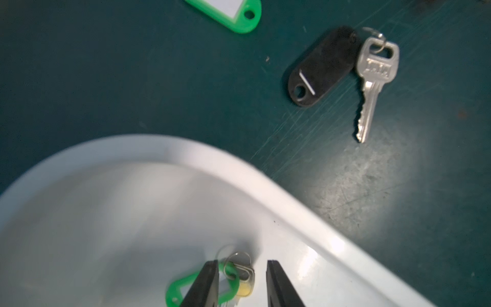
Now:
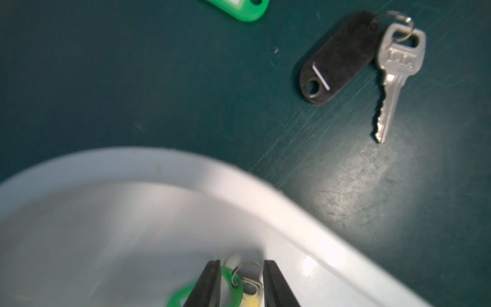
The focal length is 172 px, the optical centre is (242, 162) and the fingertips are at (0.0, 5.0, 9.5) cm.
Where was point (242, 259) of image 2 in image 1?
[236, 248]
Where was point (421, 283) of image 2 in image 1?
[402, 272]
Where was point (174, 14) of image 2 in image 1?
[176, 25]
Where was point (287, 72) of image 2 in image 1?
[277, 78]
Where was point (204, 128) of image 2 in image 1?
[202, 127]
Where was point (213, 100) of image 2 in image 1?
[210, 101]
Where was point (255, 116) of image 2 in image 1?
[248, 116]
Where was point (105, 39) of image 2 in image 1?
[113, 45]
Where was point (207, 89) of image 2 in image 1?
[205, 92]
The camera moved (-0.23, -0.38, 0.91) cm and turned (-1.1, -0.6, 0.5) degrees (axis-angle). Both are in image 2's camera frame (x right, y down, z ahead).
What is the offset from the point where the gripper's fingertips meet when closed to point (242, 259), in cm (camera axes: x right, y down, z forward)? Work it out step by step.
Match in image 1: (236, 248)
Lens distortion: small
With the camera's turn undone = (236, 248) rotated by (1.1, 0.6, -0.5) degrees = (239, 244)
Parallax in y = 244 - 259 = -15 px
Pixels from centre = 244 - 162 = 82 px
Depth = (focal length · move down - pixels from centre · move ahead) / parallax = (172 · (-0.38) - 82 · 0.91) / (-15) = (-65.36 - 74.62) / (-15) = -139.98 / (-15) = 9.3 cm
Right of the camera ≈ 0.0 cm
Down from the camera ≈ 4.9 cm
From the fingertips = (right, down, depth) - fingertips = (0.0, 4.9, 9.3) - (0.0, 5.0, 9.5) = (0.0, -0.1, -0.2) cm
Between the fingers? yes
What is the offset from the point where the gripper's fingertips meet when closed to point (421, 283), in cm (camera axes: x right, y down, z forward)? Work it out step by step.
Match in image 1: (402, 272)
Lens distortion: small
With the camera's turn undone = (402, 272) rotated by (1.1, 0.6, -0.5) degrees = (404, 267)
Parallax in x = 404 - 421 = -17 px
Pixels from centre = 404 - 242 = 162 px
Depth = (focal length · move right - pixels from centre · move ahead) / parallax = (172 · (-0.23) - 162 · 0.91) / (-17) = (-39.56 - 147.42) / (-17) = -186.98 / (-17) = 11.0 cm
Right of the camera ≈ 11.5 cm
Down from the camera ≈ 7.2 cm
From the fingertips = (right, down, depth) - fingertips = (11.5, 7.2, 11.0) - (0.0, 5.0, 9.5) = (11.5, 2.2, 1.5) cm
Between the fingers? no
